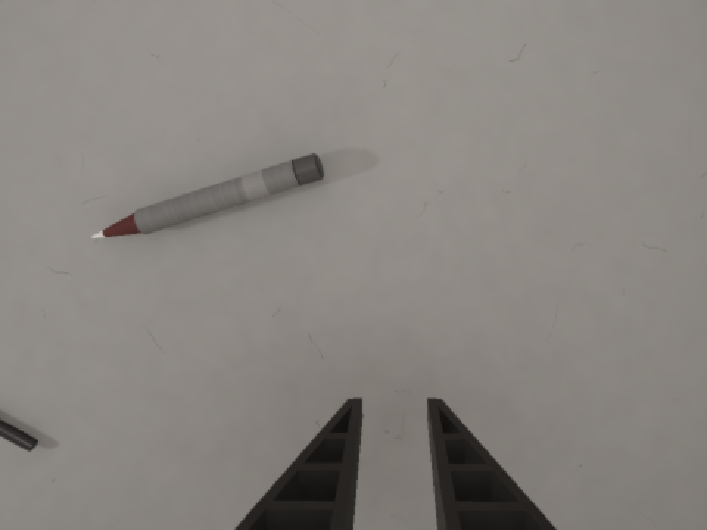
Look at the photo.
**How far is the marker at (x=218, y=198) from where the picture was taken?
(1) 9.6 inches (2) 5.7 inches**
1

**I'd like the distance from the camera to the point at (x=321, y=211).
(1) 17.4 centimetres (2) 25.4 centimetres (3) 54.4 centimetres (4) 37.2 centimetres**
2

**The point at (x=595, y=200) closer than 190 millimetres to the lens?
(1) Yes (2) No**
2

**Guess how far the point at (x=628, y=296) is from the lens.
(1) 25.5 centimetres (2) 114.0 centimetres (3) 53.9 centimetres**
1

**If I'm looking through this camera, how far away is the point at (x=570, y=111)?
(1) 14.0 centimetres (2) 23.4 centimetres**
2

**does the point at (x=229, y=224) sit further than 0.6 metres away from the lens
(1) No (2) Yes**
1

